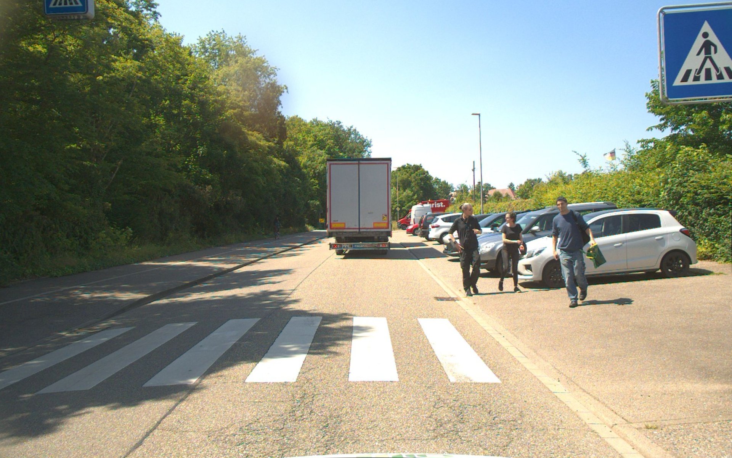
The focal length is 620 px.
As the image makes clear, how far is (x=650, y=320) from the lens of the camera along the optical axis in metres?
8.64

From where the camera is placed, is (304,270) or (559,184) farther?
(559,184)

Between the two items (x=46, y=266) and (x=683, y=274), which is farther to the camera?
(x=46, y=266)

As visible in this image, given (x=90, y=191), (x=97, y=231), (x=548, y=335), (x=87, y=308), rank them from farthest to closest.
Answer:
(x=90, y=191)
(x=97, y=231)
(x=87, y=308)
(x=548, y=335)

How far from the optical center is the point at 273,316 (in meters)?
10.0

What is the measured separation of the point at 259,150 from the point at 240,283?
40035mm

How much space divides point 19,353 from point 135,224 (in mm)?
19579

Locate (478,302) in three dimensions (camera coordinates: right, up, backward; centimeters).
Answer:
(202, -140, -1163)

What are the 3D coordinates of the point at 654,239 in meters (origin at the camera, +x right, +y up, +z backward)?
(5.93, -0.29, -12.94)

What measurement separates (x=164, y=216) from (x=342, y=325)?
2599 cm

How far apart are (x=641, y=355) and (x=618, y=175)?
17.2 metres

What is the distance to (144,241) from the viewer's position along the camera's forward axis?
27.6m

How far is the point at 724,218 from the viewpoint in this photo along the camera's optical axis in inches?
585

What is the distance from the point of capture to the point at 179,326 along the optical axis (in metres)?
9.63

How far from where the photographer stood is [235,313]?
10.8 metres

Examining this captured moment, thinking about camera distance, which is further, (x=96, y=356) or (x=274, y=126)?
(x=274, y=126)

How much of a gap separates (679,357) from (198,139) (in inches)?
1717

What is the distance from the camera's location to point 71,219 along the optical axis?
22.0 meters

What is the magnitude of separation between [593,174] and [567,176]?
5.09 meters

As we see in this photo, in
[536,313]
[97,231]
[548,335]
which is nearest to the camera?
[548,335]

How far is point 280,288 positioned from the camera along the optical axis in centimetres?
1432

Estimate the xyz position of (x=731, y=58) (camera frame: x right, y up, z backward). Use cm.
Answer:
(314, 139, -538)

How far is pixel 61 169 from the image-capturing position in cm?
2191
